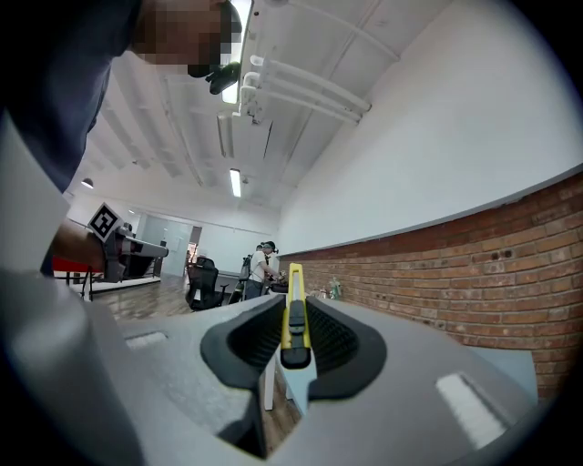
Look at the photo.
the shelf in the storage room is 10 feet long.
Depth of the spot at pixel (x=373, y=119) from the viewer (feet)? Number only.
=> 3.2
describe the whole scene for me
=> it's a fisheye view of a bright indoor room with a white ceiling, exposed pipes and strip lights. a gripper is holding something yellow and black in front, and someone is leaning in at the upper left. a curved-looking brick wall runs along the right, with a chair and another person further back.
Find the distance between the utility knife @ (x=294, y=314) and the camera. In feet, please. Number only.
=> 0.3
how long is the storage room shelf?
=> it's 10 feet long.
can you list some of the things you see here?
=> there's a gripper, a brick wall, an office chair, ceiling lights, pipes and a couple of people.
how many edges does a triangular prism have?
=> nine edges
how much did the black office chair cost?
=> i can't tell what the chair cost from a photo.
